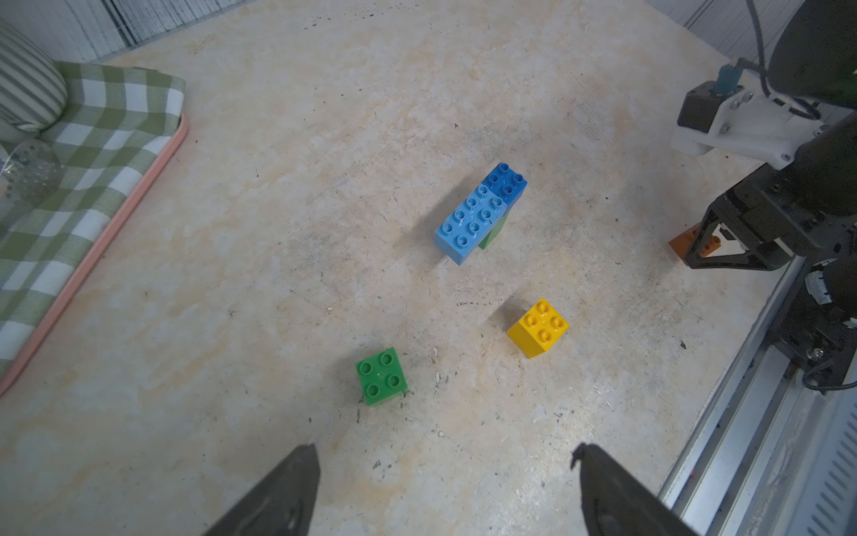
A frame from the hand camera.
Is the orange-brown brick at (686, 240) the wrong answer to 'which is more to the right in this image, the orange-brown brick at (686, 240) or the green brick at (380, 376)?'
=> no
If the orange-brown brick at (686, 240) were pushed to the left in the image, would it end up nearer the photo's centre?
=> yes
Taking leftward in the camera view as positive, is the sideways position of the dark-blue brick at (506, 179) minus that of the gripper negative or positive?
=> negative
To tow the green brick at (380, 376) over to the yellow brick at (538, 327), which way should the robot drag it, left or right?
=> right
